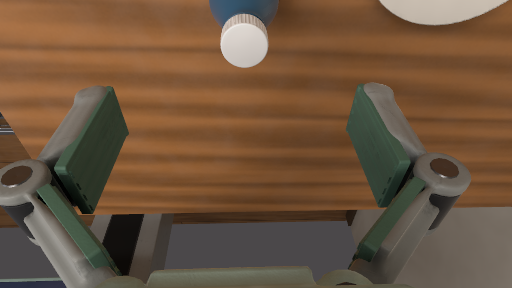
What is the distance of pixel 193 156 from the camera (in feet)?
1.757

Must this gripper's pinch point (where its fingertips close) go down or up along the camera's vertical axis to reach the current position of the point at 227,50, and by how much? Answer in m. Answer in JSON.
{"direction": "up", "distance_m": 0.047}

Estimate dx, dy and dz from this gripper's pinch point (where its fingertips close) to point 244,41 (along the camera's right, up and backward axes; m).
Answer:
(0.000, 0.052, -0.073)

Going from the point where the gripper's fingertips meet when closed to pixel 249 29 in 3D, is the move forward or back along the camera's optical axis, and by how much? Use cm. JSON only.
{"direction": "forward", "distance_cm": 6.8}

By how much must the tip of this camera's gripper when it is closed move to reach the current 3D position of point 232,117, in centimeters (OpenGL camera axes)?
(-2.8, 2.5, -34.6)

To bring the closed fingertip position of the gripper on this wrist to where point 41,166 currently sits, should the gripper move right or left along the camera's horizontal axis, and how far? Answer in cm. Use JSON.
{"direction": "left", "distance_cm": 5.4}

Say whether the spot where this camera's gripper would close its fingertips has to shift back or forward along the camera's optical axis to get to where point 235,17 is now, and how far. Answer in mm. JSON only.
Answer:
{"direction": "forward", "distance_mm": 75}

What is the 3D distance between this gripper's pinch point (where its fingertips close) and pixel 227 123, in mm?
356

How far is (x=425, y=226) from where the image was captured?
88mm

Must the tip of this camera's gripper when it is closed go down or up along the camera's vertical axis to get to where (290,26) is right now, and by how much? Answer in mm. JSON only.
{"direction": "up", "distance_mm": 127}

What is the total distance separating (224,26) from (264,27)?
27 mm

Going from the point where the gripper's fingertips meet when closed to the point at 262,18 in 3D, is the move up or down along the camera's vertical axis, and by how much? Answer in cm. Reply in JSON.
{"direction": "up", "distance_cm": 7.7}

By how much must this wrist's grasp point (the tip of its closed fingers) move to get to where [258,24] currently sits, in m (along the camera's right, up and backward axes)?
(0.009, 0.062, -0.071)

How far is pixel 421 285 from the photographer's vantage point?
4.479 feet

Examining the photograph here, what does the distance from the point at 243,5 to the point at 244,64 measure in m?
0.044

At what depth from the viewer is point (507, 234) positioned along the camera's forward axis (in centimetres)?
91.2

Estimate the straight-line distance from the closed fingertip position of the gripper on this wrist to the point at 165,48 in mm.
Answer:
305

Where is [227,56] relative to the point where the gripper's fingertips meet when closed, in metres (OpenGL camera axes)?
(-0.012, 0.044, -0.080)

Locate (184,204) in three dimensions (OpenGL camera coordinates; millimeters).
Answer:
(-140, -119, -626)

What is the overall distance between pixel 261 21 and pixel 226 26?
2.4 centimetres
